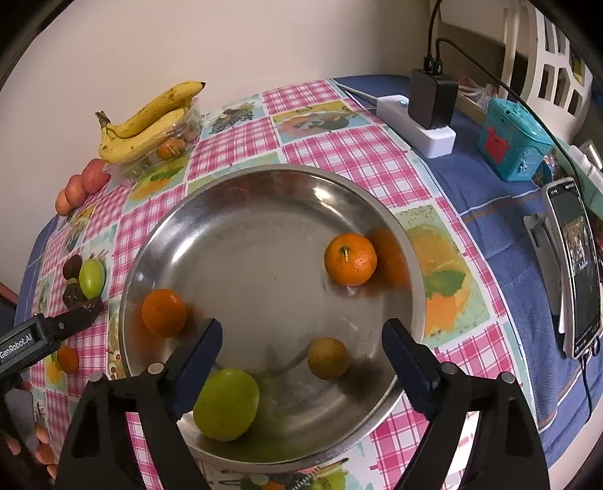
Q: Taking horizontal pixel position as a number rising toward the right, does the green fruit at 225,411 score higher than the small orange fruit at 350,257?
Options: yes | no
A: no
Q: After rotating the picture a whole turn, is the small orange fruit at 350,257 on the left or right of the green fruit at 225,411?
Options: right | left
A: right
